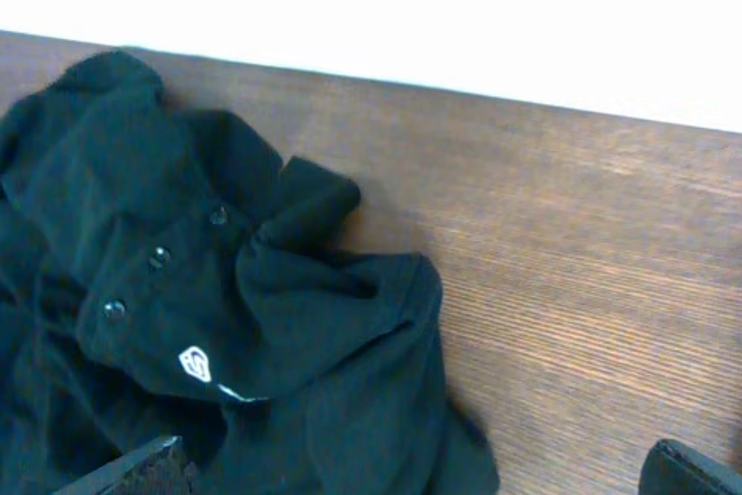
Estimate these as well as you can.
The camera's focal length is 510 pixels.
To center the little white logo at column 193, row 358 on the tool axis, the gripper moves 12.9 centimetres left and 9.1 centimetres down.
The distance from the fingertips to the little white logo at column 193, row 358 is 23.2 centimetres.
